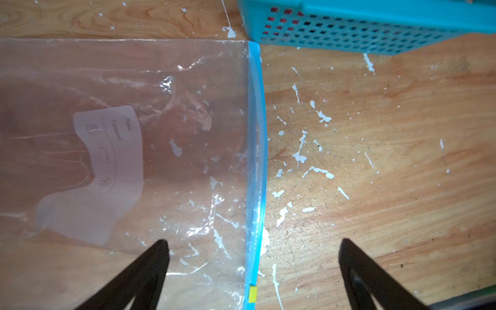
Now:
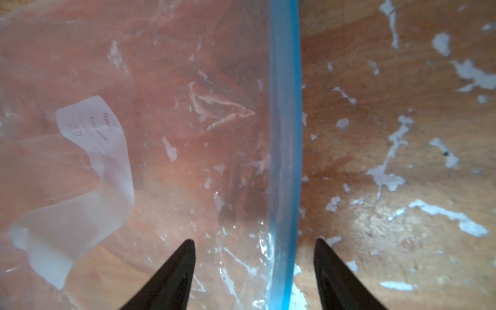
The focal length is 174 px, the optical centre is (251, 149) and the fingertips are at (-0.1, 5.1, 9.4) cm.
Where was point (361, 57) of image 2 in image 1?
[286, 105]
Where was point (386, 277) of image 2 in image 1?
[304, 206]
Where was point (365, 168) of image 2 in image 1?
[291, 153]
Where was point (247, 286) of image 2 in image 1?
[232, 237]
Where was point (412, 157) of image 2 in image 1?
[308, 148]
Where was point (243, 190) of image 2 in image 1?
[231, 171]
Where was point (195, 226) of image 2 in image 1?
[193, 203]
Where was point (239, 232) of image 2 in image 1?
[227, 200]
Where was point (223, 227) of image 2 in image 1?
[216, 199]
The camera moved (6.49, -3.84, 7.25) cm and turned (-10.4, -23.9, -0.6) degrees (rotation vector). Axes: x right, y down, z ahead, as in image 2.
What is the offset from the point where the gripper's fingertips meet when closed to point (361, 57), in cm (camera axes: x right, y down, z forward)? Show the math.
In image 1: (286, 105)
Lens distortion: small, but non-square pixels can throw off triangulation
Depth ≈ 9.0 cm
Right of the camera ≈ 5.7 cm
Down from the camera ≈ -4.4 cm
From the fingertips = (right, down, depth) - fingertips = (5.7, -4.4, 9.0) - (-0.1, 5.1, 9.4) = (5.8, -9.5, -0.4) cm
If I closed now, would that point be between the fingertips? no
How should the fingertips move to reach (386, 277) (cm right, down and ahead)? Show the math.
In image 1: (304, 206)
Lens distortion: small
Corrected for the turn = (304, 206) rotated by (10.4, 23.9, 0.6) degrees = (395, 183)
Parallax in y = 183 - 277 = -94 px
Pixels from centre = 183 - 149 = 34 px
Depth = (focal length * move down - pixels from centre * move ahead) / parallax = (174 * (-3.84) - 34 * 7.25) / (-94) = (-668.16 - 246.5) / (-94) = -914.66 / (-94) = 9.7 cm
Right of the camera ≈ 7.5 cm
Down from the camera ≈ 6.8 cm
From the fingertips = (right, down, depth) - fingertips = (7.5, 6.8, 9.7) - (-0.1, 5.1, 9.4) = (7.6, 1.7, 0.3) cm
If I closed now, would that point be between the fingertips? no
